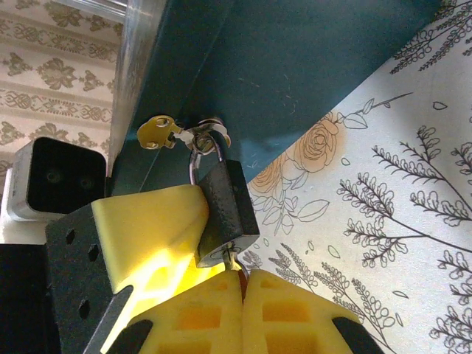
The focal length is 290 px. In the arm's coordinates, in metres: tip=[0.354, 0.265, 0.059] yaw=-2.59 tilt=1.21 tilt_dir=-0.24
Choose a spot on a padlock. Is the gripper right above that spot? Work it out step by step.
Padlock: at (227, 211)
Spot straight below the gripper: (339, 280)
Gap right in the picture ≈ 0.007 m, ignoring height (the point only appears left of the landing spot because of the viewpoint)
Gap up in the picture ≈ 0.023 m
Picture right, in the arm's axes = (cos(yaw), sin(yaw)) = (cos(-2.59), sin(-2.59)) = (-0.852, -0.524)
Picture up, in the arm's axes = (-sin(yaw), cos(yaw)) = (0.524, -0.852)
Move = gap right × picture right + gap up × picture up = 0.007 × (-0.852, -0.524) + 0.023 × (0.524, -0.852) = (0.006, -0.023) m
Goal = tip + move = (0.354, 0.265) + (0.006, -0.023) = (0.360, 0.242) m
Distance to move = √(0.006² + (-0.023)²) = 0.024 m
Lined up (within 0.02 m)? 0.024 ≥ 0.02, so no
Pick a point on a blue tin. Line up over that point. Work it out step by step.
Blue tin: at (310, 66)
Spot straight below the gripper: (339, 280)
Gap right in the picture ≈ 0.029 m, ignoring height (the point only appears left of the landing spot because of the viewpoint)
Gap up in the picture ≈ 0.069 m
Picture right, in the arm's axes = (cos(yaw), sin(yaw)) = (cos(-2.59), sin(-2.59)) = (-0.852, -0.524)
Picture up, in the arm's axes = (-sin(yaw), cos(yaw)) = (0.524, -0.852)
Move = gap right × picture right + gap up × picture up = 0.029 × (-0.852, -0.524) + 0.069 × (0.524, -0.852) = (0.011, -0.074) m
Goal = tip + move = (0.354, 0.265) + (0.011, -0.074) = (0.365, 0.191) m
Distance to move = √(0.011² + (-0.074)²) = 0.075 m
Already lined up (within 0.02 m)? 0.075 ≥ 0.02, so no
